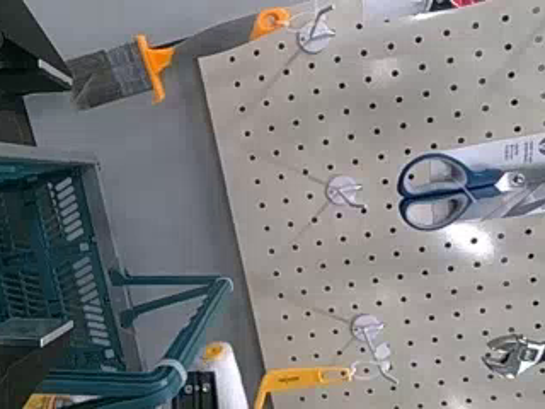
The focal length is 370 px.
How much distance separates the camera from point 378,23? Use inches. Roughly 16.3 inches from the viewpoint.
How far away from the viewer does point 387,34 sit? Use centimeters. Maybe 41.6 centimeters.
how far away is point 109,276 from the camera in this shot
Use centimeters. About 36.6 centimeters.
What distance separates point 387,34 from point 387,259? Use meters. I get 0.255 meters.
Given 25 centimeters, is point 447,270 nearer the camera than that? no
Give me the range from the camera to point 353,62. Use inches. That's 16.6 inches.
